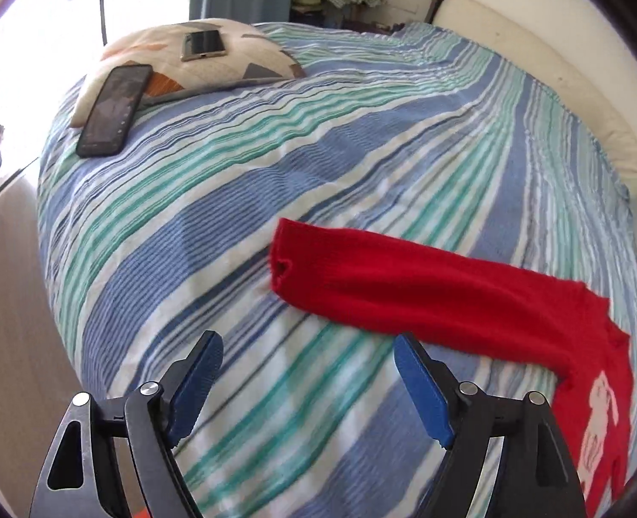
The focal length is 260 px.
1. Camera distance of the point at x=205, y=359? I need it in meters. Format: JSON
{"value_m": 0.090}
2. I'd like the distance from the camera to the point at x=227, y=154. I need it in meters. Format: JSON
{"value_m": 0.227}
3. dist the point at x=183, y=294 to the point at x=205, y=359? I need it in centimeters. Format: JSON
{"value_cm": 7.7}
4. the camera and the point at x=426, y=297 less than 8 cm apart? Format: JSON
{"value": false}
